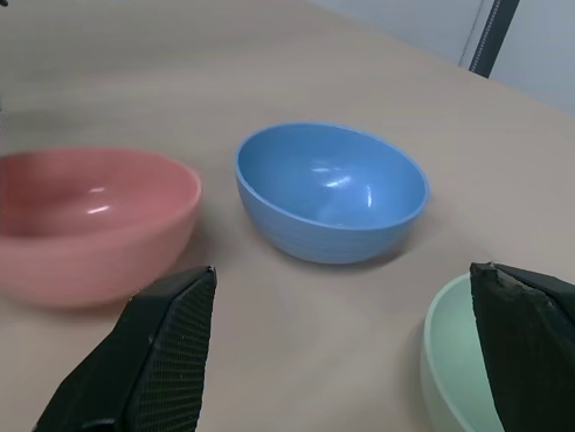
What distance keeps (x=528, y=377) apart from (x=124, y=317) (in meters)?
0.07

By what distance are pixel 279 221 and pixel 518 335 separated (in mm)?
195

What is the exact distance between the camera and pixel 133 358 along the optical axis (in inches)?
2.54

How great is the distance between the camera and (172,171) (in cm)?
28.7

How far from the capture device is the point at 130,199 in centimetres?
30.3

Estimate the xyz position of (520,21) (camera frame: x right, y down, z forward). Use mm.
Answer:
(404, -337, 789)

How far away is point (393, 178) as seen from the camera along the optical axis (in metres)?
0.34

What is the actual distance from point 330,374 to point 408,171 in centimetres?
16.0

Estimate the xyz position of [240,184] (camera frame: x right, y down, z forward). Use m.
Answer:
(-0.028, -0.019, 0.279)

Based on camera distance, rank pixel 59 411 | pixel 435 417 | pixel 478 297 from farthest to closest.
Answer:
pixel 435 417
pixel 478 297
pixel 59 411

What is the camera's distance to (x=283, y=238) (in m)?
0.27

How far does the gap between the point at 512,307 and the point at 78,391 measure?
0.230 ft

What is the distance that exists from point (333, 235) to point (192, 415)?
18.5 cm

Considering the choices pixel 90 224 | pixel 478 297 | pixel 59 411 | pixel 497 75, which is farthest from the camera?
pixel 497 75

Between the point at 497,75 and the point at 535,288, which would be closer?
the point at 535,288

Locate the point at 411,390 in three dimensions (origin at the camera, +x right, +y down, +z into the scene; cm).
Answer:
(6.3, 8.8, 22.9)

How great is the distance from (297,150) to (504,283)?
0.27 meters

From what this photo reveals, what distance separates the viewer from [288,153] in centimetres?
34.6

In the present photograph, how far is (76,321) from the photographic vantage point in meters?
0.23

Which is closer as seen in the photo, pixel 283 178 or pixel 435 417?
pixel 435 417

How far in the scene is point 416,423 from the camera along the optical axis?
0.701ft

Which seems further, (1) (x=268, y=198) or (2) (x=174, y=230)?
(1) (x=268, y=198)

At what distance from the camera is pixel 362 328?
10.11 inches
